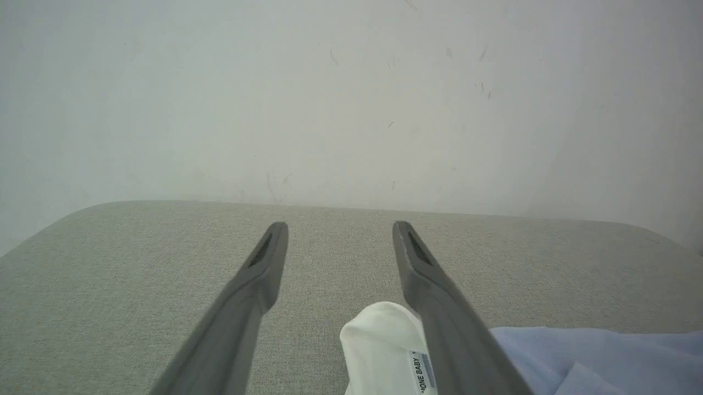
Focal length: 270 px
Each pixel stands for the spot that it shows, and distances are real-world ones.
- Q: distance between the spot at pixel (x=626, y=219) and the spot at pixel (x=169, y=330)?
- Roughly 39.6 in
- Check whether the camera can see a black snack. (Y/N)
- N
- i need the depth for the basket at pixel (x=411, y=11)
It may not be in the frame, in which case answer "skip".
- skip
